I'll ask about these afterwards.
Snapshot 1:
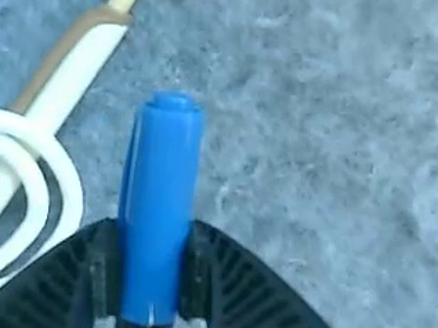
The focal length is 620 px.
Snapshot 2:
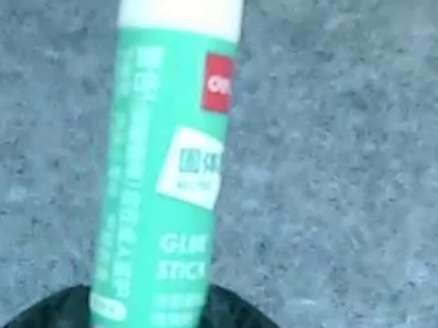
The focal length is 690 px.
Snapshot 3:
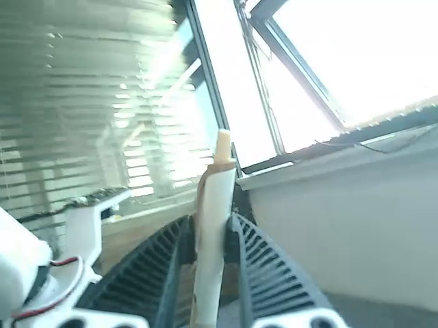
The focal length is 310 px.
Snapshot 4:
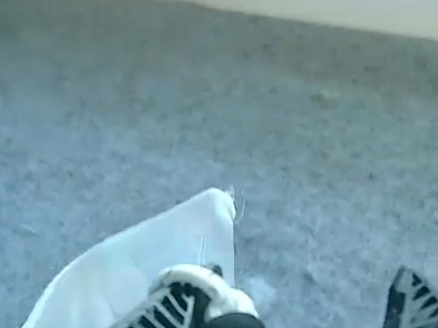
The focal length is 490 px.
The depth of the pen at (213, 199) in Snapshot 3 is 0.12 meters.
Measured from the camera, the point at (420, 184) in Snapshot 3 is 0.46 meters away.
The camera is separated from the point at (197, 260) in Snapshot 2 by 0.12 meters.
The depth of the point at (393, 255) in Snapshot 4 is 0.31 meters.
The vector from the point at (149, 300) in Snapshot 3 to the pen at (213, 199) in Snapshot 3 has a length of 0.05 meters.
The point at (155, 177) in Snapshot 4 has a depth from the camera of 0.38 meters.
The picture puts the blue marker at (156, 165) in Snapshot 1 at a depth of 0.12 meters.
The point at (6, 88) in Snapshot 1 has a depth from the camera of 0.17 meters.
